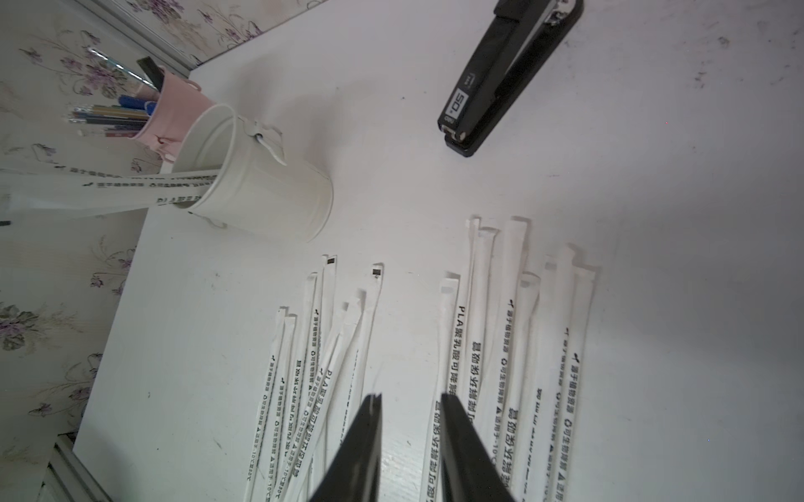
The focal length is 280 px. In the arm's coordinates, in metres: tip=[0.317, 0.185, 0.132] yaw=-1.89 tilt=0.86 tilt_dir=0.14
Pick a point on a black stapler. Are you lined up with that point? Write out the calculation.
Black stapler: pixel (529, 28)
Where the gripper would land if lowered straight down: (487, 371)
Gap right in the picture ≈ 0.056 m
Gap up in the picture ≈ 0.227 m
Picture right, in the arm's axes = (cos(yaw), sin(yaw)) = (cos(-1.89), sin(-1.89)) = (-0.314, -0.949)
Picture up, in the arm's axes = (-sin(yaw), cos(yaw)) = (0.949, -0.314)
Move = gap right × picture right + gap up × picture up = 0.056 × (-0.314, -0.949) + 0.227 × (0.949, -0.314) = (0.198, -0.124) m
Goal = tip + move = (0.317, 0.185) + (0.198, -0.124) = (0.515, 0.061) m
Length of the move = √(0.198² + (-0.124)²) = 0.234 m
Lined up (within 0.02 m)? 0.234 ≥ 0.02, so no
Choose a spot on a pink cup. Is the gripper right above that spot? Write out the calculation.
Pink cup: pixel (182, 103)
Where the gripper would land if lowered straight down: (487, 371)
Gap right in the picture ≈ -0.325 m
Gap up in the picture ≈ 0.276 m
Picture right, in the arm's axes = (cos(yaw), sin(yaw)) = (cos(-1.89), sin(-1.89)) = (-0.314, -0.949)
Picture up, in the arm's axes = (-sin(yaw), cos(yaw)) = (0.949, -0.314)
Move = gap right × picture right + gap up × picture up = -0.325 × (-0.314, -0.949) + 0.276 × (0.949, -0.314) = (0.364, 0.222) m
Goal = tip + move = (0.317, 0.185) + (0.364, 0.222) = (0.681, 0.407) m
Length of the move = √(0.364² + 0.222²) = 0.426 m
Lined up (within 0.02 m)? 0.426 ≥ 0.02, so no
